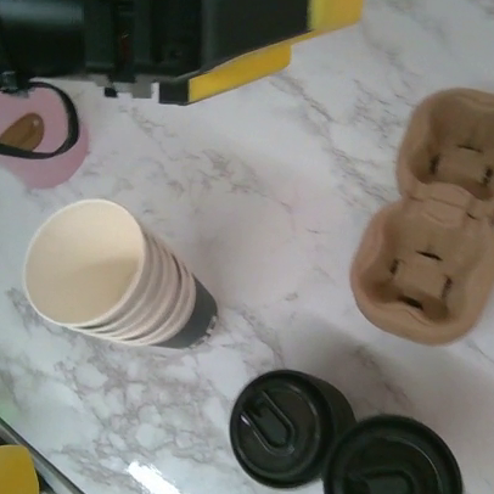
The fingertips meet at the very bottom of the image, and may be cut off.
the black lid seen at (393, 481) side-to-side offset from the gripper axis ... Right: 3.0 inches.
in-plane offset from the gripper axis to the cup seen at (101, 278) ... Left: 4.5 inches; down: 2.3 inches.
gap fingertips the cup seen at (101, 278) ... 10.2 inches.
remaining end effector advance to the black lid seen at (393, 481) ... 6.0 inches.
